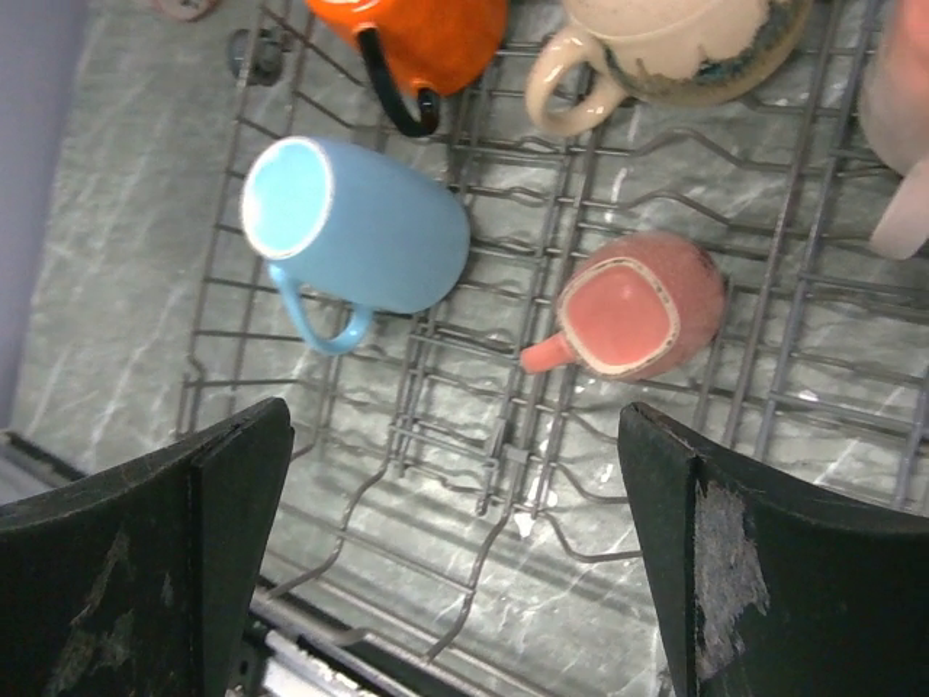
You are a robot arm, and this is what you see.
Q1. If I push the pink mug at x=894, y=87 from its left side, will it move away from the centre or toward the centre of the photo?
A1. Away from the centre.

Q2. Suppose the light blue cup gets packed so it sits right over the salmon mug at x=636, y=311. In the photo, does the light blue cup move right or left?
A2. Right.

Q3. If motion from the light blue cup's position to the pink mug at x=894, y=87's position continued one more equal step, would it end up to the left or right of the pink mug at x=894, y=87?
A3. Right.

